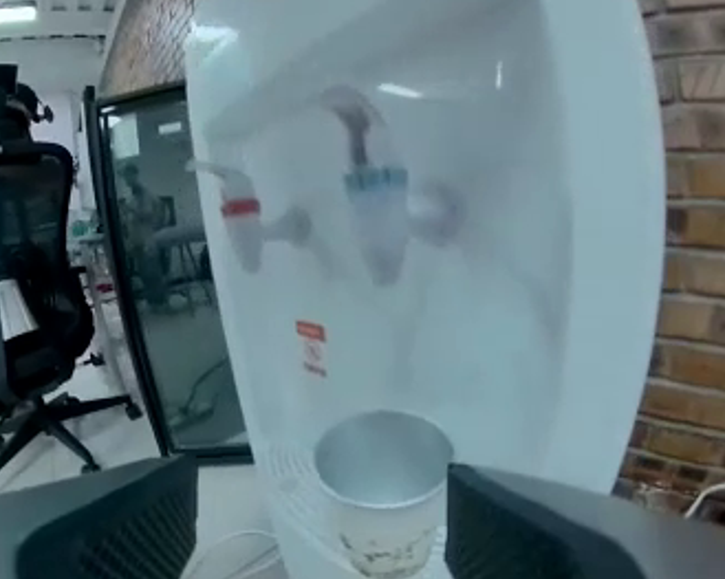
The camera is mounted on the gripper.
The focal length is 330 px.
Pixel 507,25 is how far from the camera? No need to be exact.

The camera sees pixel 507,25 at a depth of 89 mm.

Where along the depth axis is the red tap located at 241,212, counting from the camera? No need to be exact.

The camera's distance to the red tap located at 241,212 comes out to 186 mm.

Is the distance from the camera to pixel 73,263 greater than the distance to pixel 144,399?

Yes

So is pixel 441,51 further from the camera than 57 mm, would you say?

Yes

how far behind pixel 131,216, depth-wise, is pixel 73,432? No need to be exact.

The offset in depth of pixel 73,432 relative to pixel 131,216 is 291 mm.

How far away from the viewer does pixel 252,423 sit? No need to be exact.

From the viewpoint of this photo, pixel 252,423 is 292 mm away.

